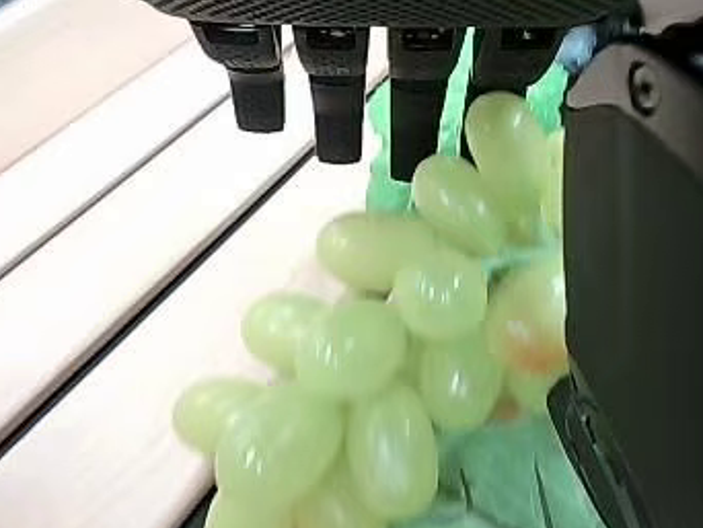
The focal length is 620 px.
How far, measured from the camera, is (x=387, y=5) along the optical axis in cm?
7.3

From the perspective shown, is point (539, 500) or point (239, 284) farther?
point (239, 284)

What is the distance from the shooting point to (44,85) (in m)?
0.279

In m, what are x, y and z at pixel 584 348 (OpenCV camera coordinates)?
(0.033, 0.012, 0.090)

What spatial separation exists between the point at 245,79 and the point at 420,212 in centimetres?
5.7

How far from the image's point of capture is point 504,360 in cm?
13.8

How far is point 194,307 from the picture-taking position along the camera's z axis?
21.1 centimetres

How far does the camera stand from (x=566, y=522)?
13.9cm

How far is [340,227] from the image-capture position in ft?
0.575

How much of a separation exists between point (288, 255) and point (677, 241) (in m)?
0.162

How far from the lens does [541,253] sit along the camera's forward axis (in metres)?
0.145

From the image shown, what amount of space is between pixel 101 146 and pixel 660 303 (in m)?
0.256

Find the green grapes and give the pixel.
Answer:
[373, 376]

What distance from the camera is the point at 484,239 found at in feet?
0.502

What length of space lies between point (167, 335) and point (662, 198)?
0.171 meters

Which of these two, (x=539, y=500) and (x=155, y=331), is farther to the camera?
(x=155, y=331)

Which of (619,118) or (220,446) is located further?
(220,446)

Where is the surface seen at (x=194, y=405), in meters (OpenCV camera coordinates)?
(-0.042, 0.038, 0.174)
